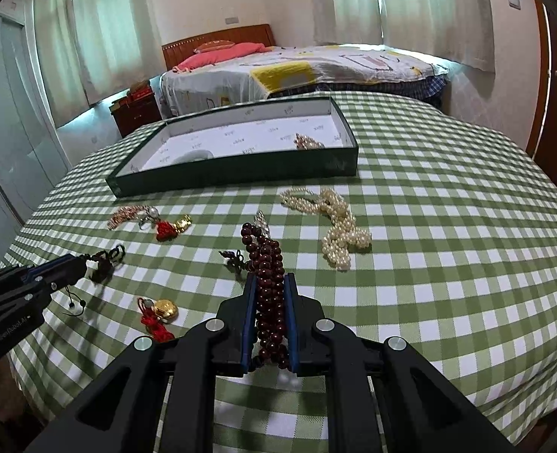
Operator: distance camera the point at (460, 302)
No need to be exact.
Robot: 12 cm
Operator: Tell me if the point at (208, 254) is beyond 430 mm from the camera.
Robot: no
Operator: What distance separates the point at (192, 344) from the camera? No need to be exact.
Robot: 6 cm
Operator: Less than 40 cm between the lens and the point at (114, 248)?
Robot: yes
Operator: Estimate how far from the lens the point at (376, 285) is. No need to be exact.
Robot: 15 cm
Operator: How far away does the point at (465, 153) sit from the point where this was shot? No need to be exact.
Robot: 26 cm
